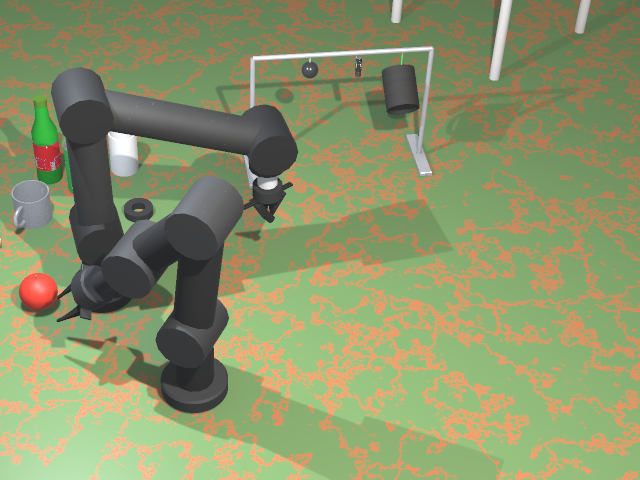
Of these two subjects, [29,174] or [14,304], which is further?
[29,174]

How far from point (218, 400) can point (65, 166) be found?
858mm

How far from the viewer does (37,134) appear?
9.243ft

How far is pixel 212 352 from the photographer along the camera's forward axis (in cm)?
236.8

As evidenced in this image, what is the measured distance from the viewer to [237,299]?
2648 millimetres

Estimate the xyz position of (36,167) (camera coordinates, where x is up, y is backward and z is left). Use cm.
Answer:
(17.4, -289.7, 67.9)

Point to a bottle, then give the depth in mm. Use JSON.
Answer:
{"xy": [45, 143], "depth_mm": 2830}

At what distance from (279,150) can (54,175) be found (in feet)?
2.32

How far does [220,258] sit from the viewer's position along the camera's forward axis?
85.80 inches

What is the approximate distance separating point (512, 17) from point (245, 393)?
165.3cm

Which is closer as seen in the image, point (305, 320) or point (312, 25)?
point (305, 320)

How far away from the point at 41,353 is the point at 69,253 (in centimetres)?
30.7

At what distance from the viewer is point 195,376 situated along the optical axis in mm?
2371

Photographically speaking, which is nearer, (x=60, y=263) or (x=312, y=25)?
(x=60, y=263)

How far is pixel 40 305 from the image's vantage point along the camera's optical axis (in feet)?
8.40

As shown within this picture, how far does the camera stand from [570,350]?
2.58 m

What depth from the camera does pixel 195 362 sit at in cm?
230.6

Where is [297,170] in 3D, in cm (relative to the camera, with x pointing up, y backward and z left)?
(17.2, -299.4, 5.6)
